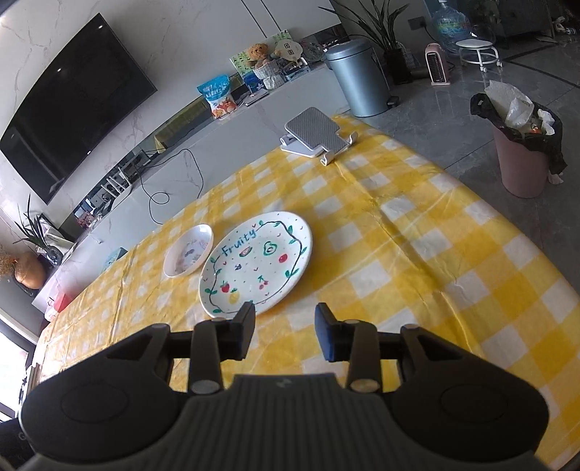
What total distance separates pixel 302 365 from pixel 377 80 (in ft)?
4.546

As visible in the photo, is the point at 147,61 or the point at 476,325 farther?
the point at 147,61

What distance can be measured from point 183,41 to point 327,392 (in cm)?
175.5

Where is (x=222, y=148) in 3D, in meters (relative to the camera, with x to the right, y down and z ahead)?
(-0.351, -0.532, 1.424)

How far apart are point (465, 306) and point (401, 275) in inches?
2.38

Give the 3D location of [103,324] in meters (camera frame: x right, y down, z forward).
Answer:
(-0.341, 0.150, 0.410)

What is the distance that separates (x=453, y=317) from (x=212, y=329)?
16.6 centimetres

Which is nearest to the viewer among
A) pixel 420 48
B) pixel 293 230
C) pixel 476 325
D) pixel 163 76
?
pixel 476 325

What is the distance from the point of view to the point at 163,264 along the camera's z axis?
0.387m

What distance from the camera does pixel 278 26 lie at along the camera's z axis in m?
1.241

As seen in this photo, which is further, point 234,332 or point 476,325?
point 476,325

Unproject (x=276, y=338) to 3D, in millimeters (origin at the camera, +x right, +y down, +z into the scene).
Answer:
(-9, 84, 231)

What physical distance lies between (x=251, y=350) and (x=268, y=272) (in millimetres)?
84

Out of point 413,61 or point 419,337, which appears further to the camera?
point 413,61

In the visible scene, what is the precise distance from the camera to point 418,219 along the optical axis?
0.235 meters

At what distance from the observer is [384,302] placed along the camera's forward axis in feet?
0.663

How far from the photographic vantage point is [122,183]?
1554 mm

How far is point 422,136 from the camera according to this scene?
970mm

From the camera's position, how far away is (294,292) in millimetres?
255

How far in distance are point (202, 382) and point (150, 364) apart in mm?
17

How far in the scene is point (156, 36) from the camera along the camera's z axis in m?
1.099

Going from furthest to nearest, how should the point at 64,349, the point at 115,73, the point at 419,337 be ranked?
1. the point at 115,73
2. the point at 64,349
3. the point at 419,337

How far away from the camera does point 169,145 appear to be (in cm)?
159.0
